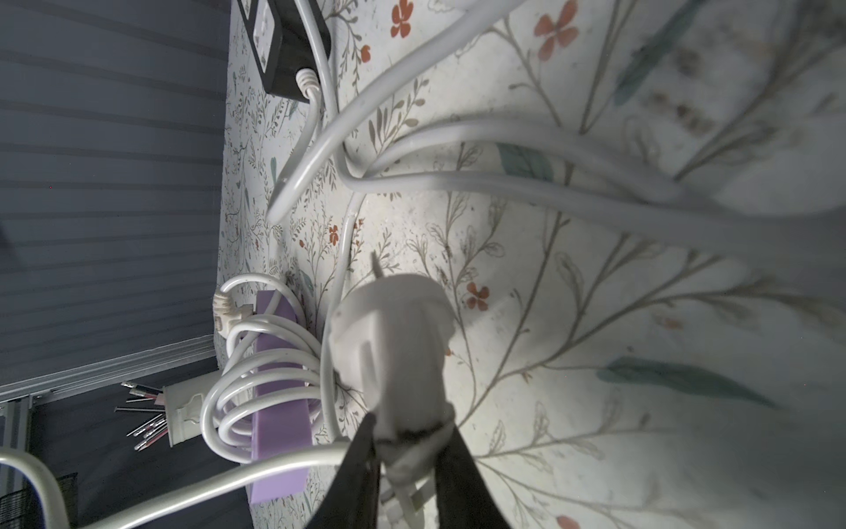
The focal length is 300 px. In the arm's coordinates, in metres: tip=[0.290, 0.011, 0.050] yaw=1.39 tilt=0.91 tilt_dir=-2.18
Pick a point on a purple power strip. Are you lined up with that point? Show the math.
Purple power strip: at (280, 423)
Spot straight below the gripper: (491, 381)
Offset right in the picture ≈ -0.121 m
Offset up in the picture ≈ -0.061 m
Picture right, in the arm's axes = (cos(yaw), sin(yaw)) = (cos(1.39), sin(1.39)) = (0.180, 0.984)
Picture up, in the arm's axes = (-sin(yaw), cos(yaw)) = (-0.984, 0.180)
Move = offset right × picture right + offset up × picture up = -0.121 × (0.180, 0.984) + (-0.061) × (-0.984, 0.180) = (0.038, -0.130) m
New position = tip + move = (0.290, 0.011) + (0.038, -0.130) = (0.328, -0.119) m
Distance to move = √(0.038² + (-0.130)²) = 0.135 m
Lined up (within 0.02 m)? 0.135 ≥ 0.02, so no
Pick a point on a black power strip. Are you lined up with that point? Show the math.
Black power strip: at (274, 26)
Spot straight below the gripper: (491, 381)
Offset right in the picture ≈ -0.136 m
Offset up in the picture ≈ 0.168 m
Picture right, in the arm's axes = (cos(yaw), sin(yaw)) = (cos(1.39), sin(1.39)) = (0.180, 0.984)
Picture up, in the arm's axes = (-sin(yaw), cos(yaw)) = (-0.984, 0.180)
Move = offset right × picture right + offset up × picture up = -0.136 × (0.180, 0.984) + 0.168 × (-0.984, 0.180) = (-0.190, -0.104) m
New position = tip + move = (0.290, 0.011) + (-0.190, -0.104) = (0.100, -0.093) m
Distance to move = √((-0.190)² + (-0.104)²) = 0.217 m
Lined up (within 0.02 m)? 0.217 ≥ 0.02, so no
